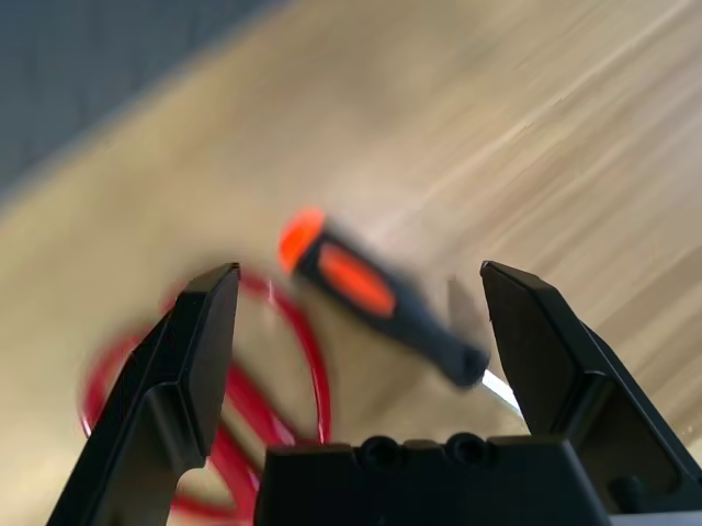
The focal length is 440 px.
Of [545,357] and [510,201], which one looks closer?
[545,357]

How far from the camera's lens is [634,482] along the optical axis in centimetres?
6.5

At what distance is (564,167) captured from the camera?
0.170m

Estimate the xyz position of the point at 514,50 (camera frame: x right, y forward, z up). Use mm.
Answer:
(68, 176, 88)

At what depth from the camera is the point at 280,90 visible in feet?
0.594

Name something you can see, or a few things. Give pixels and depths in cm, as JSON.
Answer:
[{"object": "thin-bladed red-handled metal scissors", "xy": [309, 349], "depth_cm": 17.2}]

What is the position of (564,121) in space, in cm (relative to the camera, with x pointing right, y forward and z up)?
(8.6, 17.2, 5.8)

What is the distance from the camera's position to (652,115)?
0.169 meters

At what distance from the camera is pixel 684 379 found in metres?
0.159

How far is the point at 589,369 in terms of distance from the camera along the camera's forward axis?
7.9 cm

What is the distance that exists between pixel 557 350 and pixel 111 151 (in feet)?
0.599

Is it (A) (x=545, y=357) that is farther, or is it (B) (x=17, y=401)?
(B) (x=17, y=401)

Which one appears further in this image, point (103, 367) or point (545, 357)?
point (103, 367)

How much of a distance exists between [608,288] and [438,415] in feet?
0.267

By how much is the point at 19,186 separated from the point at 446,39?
0.189m

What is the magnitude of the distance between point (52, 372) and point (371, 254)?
0.460ft

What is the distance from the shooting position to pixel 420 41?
180 millimetres

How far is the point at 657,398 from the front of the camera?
15.9cm
